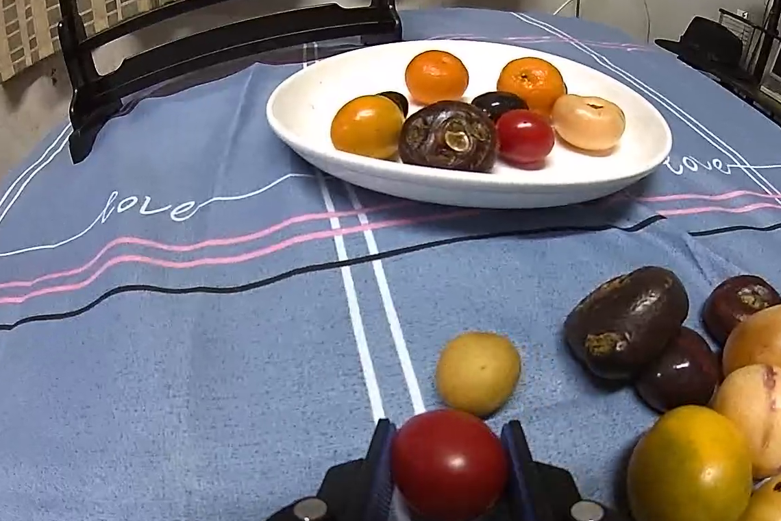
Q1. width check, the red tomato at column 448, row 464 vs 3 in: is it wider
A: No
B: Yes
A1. A

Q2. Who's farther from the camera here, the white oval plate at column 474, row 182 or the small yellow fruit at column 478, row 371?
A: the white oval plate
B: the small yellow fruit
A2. A

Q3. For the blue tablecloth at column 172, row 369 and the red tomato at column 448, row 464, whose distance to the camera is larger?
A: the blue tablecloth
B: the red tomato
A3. A

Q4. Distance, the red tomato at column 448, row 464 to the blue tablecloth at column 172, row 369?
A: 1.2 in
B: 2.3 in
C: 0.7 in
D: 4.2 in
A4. D

